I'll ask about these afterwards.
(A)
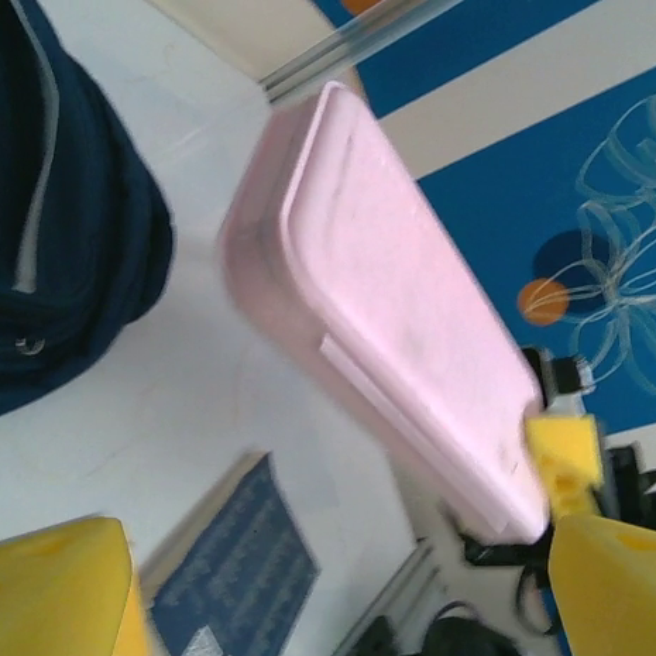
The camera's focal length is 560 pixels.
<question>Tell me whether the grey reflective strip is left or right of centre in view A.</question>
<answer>Left</answer>
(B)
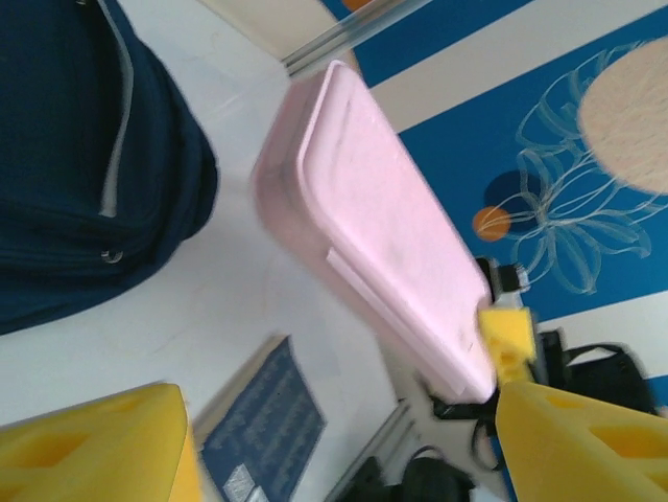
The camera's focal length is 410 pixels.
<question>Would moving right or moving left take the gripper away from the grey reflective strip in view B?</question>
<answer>Right</answer>
